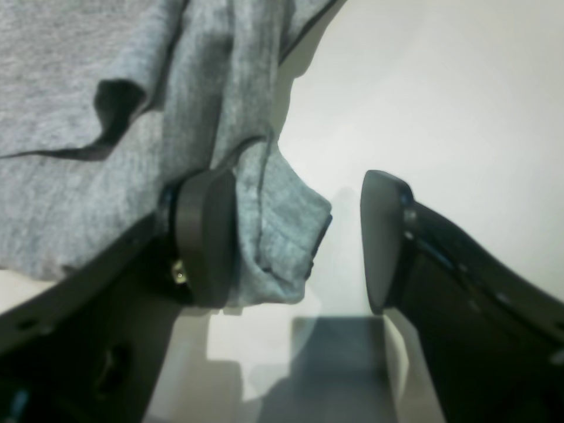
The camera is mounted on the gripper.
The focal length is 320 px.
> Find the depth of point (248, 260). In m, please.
Somewhere near 0.101m.
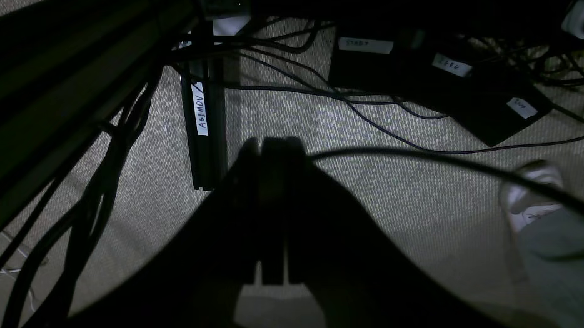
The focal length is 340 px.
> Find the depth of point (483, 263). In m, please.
Somewhere near 0.901m.
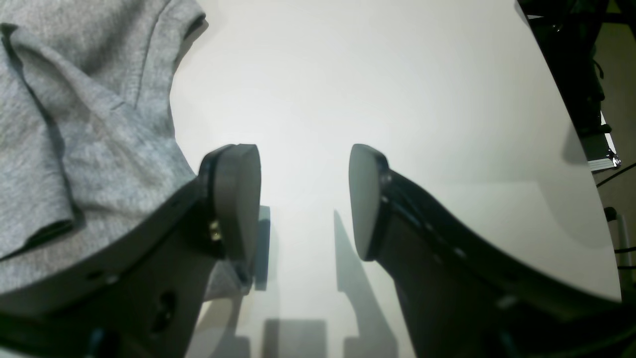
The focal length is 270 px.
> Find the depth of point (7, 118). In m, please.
Somewhere near 0.144m.
